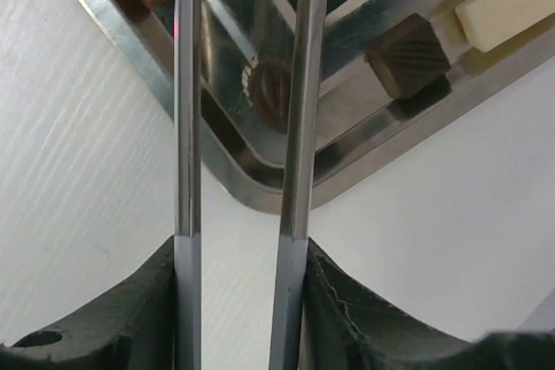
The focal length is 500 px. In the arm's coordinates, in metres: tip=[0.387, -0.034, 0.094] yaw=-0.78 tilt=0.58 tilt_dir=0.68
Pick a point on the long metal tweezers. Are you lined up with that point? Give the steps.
Long metal tweezers: pixel (292, 202)
Going straight down, the gripper lands at: (229, 172)
Gap right in the picture ≈ 0.011 m
Gap up in the picture ≈ 0.021 m (measured in the arm's xy plane; from this camera angle, the point appears below the landing spot)
Picture right, in the arm's axes = (cos(yaw), sin(yaw)) = (cos(-0.78), sin(-0.78)) = (0.711, -0.703)
Picture up, in the arm's axes = (-sin(yaw), cos(yaw)) = (0.703, 0.711)
Move = gap right × picture right + gap up × picture up = 0.011 × (0.711, -0.703) + 0.021 × (0.703, 0.711) = (0.023, 0.007) m
Goal = tip + move = (0.387, -0.034) + (0.023, 0.007) = (0.410, -0.027) m
Length of the move = √(0.023² + 0.007²) = 0.024 m
Lined up (within 0.02 m)? 0.024 ≥ 0.02, so no
